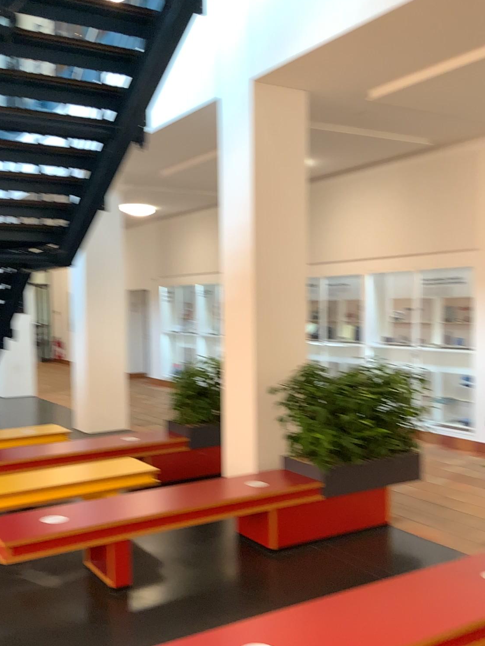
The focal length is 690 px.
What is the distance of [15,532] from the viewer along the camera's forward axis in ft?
13.1

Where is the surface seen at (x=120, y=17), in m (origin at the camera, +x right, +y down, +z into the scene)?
(-0.81, -2.01, 4.59)

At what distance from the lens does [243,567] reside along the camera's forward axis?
4565mm

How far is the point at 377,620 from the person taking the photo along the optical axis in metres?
2.76

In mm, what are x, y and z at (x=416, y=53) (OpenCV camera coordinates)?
(1158, -1795, 4713)

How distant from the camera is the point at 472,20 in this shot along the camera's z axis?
4423 mm

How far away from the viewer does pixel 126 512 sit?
431 centimetres

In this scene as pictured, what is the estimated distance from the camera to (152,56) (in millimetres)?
4768

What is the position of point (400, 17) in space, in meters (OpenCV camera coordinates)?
(1.00, -1.93, 4.48)

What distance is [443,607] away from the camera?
9.43ft

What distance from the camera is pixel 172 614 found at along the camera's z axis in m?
3.81

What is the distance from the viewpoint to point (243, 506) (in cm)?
452

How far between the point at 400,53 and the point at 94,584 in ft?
13.1
